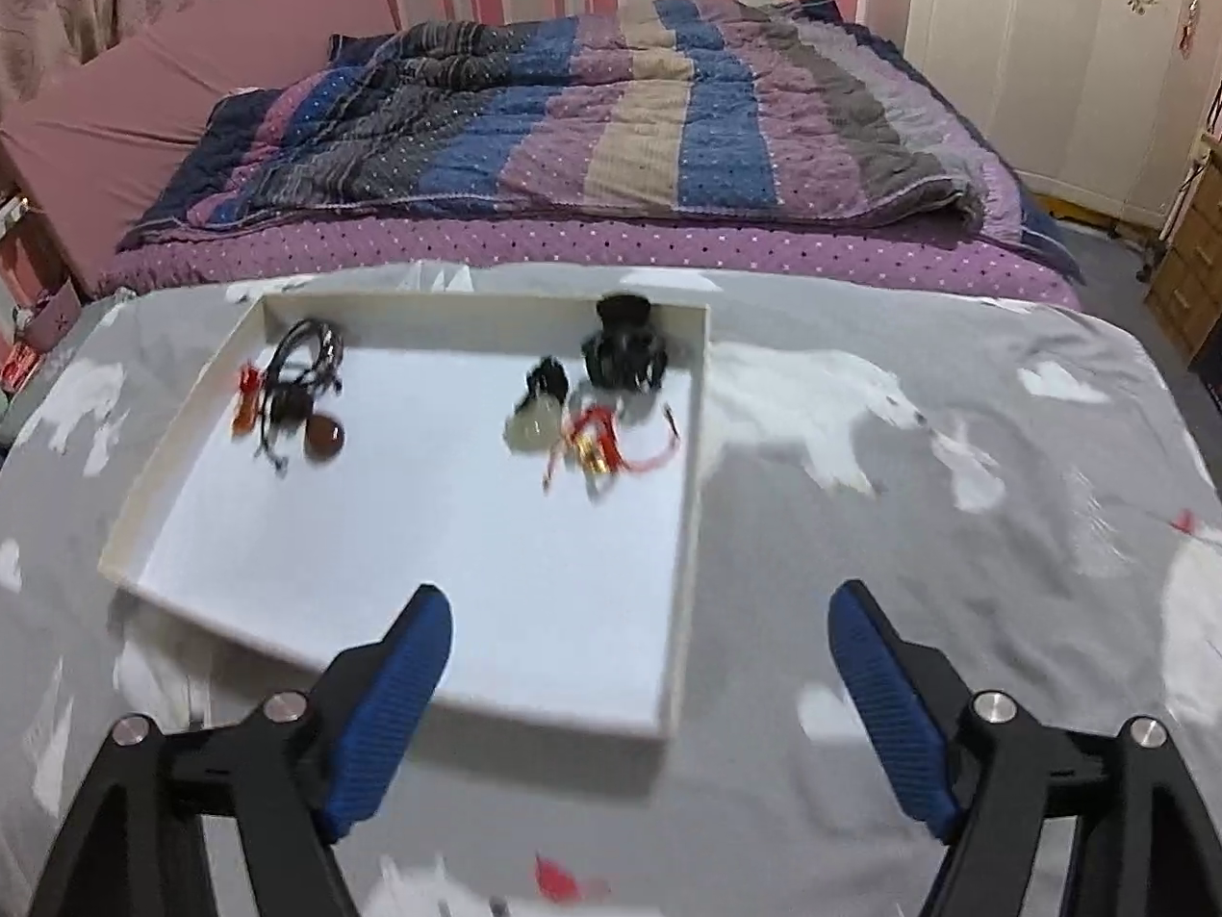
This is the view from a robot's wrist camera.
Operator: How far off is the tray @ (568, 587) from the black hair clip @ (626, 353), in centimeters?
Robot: about 13.4 cm
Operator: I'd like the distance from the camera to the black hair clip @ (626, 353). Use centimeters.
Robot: about 33.1 cm
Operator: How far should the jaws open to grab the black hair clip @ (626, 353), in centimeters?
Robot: about 4.7 cm
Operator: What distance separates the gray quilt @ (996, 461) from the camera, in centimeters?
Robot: about 30.5 cm
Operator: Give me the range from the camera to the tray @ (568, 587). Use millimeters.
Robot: about 271 mm
